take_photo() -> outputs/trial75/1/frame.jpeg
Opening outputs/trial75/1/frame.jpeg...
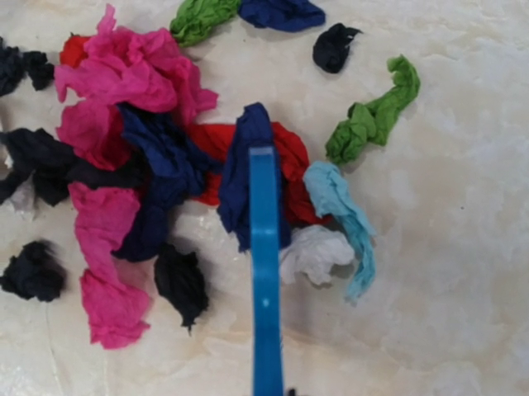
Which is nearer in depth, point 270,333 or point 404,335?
point 270,333

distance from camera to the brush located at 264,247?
116 millimeters

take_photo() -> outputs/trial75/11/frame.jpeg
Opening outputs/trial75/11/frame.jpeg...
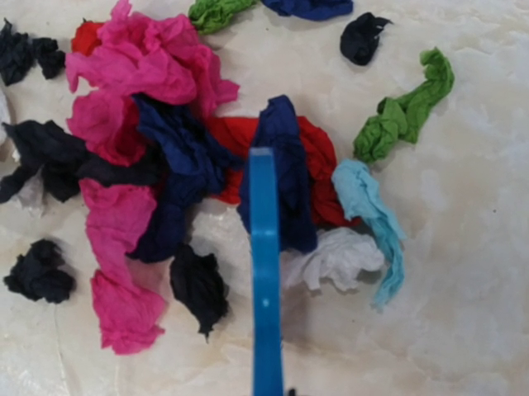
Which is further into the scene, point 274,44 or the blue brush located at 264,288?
point 274,44

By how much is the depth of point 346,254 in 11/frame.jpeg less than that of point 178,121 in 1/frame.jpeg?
38 millimeters

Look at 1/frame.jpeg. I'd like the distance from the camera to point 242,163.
231 millimeters

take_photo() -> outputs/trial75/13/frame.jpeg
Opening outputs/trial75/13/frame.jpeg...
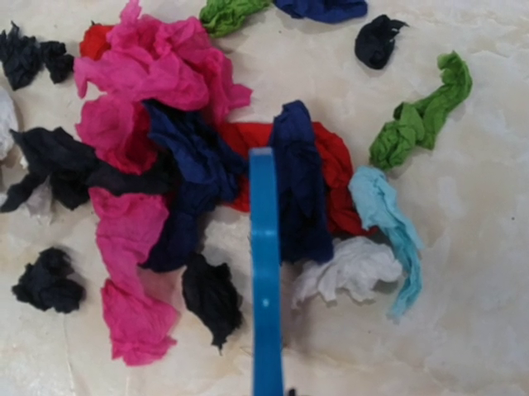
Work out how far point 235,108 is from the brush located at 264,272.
146 millimeters

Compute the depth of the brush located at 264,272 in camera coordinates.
115 millimeters

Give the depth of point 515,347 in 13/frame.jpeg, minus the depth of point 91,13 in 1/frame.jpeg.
-86 millimeters

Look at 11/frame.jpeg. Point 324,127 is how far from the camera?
242 millimeters

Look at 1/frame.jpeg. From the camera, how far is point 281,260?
223 millimeters

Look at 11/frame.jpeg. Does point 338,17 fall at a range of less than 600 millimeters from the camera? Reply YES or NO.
YES

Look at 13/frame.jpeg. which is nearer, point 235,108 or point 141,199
point 141,199

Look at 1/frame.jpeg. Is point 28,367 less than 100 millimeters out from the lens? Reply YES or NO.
NO

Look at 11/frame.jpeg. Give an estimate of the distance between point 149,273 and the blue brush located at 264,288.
126 millimeters

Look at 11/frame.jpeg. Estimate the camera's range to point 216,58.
240 millimeters

